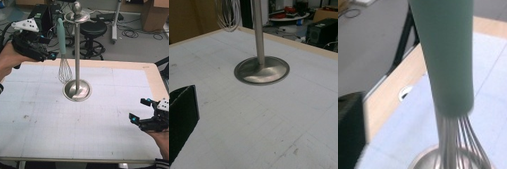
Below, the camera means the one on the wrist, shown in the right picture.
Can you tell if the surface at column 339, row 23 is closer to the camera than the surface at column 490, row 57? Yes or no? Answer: No.
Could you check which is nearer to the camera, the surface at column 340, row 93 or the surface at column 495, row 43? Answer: The surface at column 495, row 43 is in front.
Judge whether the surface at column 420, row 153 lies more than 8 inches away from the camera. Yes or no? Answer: Yes.
